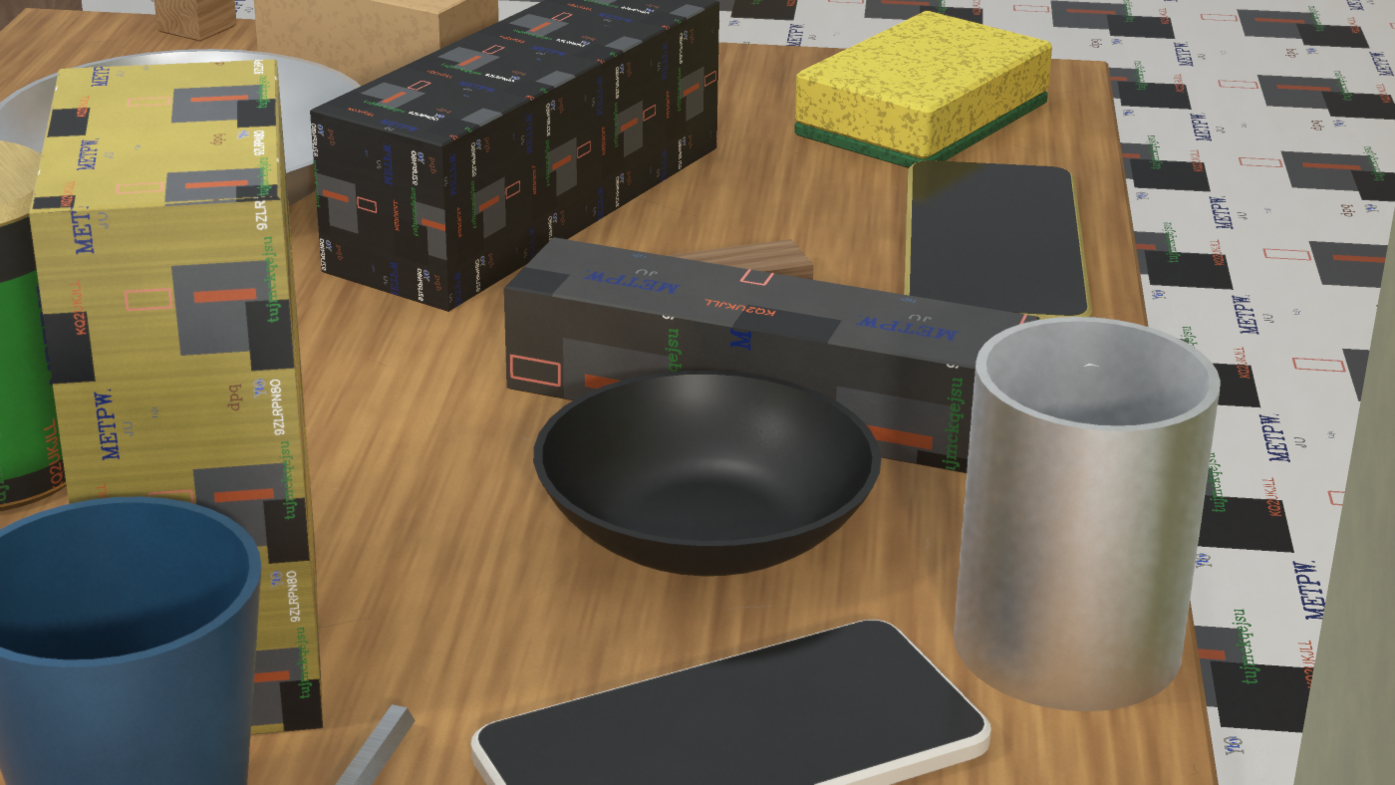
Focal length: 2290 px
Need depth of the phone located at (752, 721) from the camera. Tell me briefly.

That's 66.8 cm.

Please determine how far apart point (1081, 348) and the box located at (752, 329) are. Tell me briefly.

~14.6 cm

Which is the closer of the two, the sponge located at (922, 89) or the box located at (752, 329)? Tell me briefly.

The box is closer.

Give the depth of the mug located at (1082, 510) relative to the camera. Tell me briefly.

That's 65.5 cm.

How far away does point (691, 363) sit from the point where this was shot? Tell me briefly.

Approximately 82.7 cm.

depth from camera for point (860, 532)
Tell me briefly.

I'd say 77.5 cm.

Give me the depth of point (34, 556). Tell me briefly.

Around 60.8 cm.

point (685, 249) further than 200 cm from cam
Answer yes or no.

No

